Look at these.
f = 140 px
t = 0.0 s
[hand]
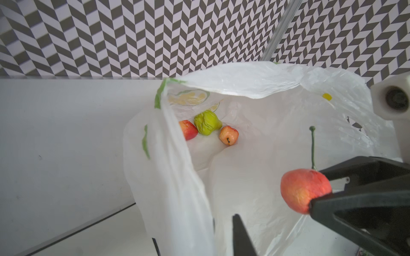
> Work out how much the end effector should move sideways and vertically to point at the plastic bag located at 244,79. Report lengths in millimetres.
Right: 23 millimeters / up: 76 millimeters.
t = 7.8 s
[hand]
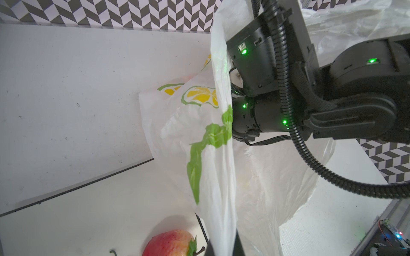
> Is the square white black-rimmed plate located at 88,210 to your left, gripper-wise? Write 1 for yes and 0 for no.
1
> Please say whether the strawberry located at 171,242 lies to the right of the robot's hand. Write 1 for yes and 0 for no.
0
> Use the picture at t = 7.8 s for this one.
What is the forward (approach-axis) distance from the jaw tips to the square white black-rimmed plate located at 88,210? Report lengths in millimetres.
89 millimeters.
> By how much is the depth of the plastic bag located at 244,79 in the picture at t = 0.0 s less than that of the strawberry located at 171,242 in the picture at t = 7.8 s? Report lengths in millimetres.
65 millimeters.
